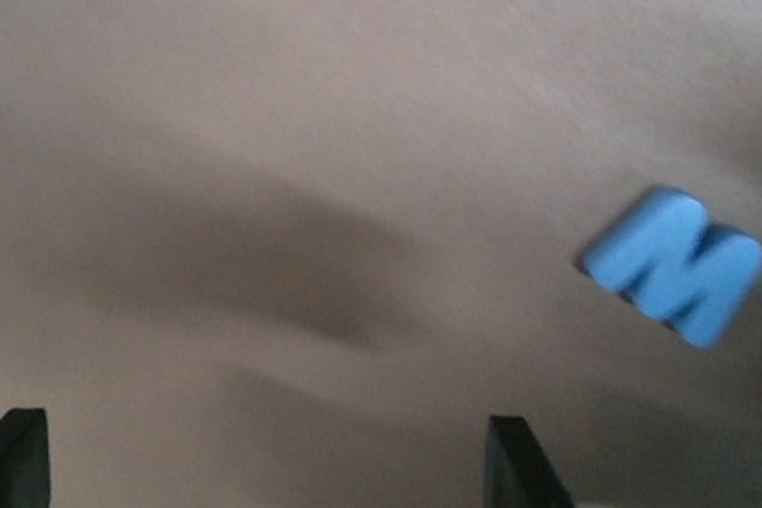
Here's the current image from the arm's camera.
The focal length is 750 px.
Q: narrower than 20mm, the blue letter located at <682, 269>?
A: No
